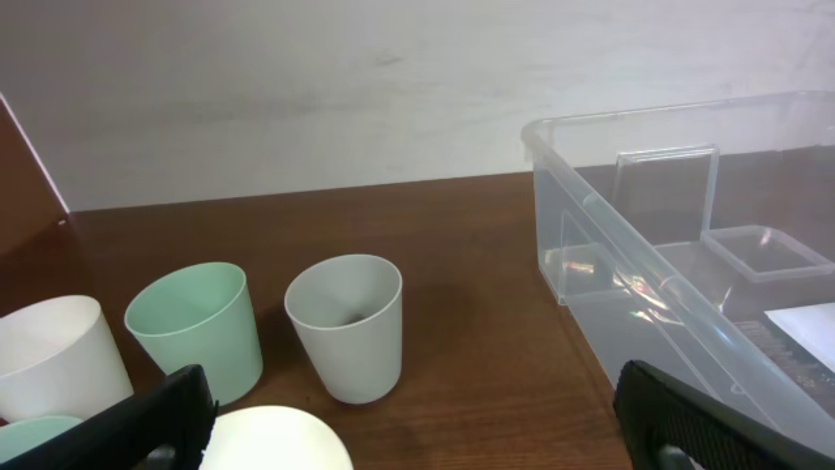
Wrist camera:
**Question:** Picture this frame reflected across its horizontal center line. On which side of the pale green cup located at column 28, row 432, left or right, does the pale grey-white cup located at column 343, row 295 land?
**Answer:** Right

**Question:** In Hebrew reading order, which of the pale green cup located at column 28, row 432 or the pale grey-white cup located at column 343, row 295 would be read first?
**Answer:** The pale grey-white cup

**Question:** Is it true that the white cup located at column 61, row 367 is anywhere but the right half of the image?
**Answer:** Yes

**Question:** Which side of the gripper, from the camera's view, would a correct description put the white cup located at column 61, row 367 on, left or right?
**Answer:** Left

